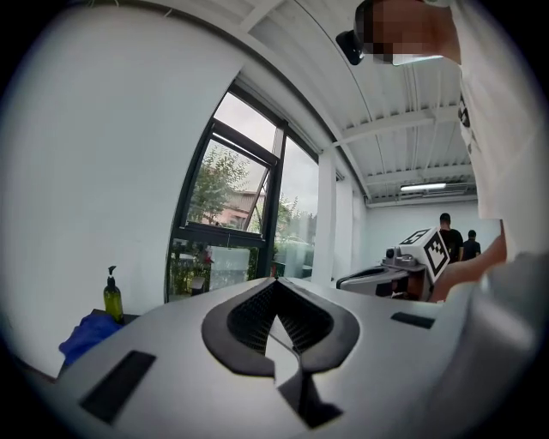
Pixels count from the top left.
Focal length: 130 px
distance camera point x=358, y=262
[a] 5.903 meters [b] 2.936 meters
[b]
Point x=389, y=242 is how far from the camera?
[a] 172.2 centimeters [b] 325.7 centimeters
[b]
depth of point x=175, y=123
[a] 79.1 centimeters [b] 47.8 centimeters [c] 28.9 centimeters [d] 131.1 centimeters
[b]
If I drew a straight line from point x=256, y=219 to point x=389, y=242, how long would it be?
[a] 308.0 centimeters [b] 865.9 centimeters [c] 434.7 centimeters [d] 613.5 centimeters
[c]
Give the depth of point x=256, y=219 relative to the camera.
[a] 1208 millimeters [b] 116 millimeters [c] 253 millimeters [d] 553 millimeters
[a]
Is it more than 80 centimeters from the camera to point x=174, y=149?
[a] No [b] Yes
[a]
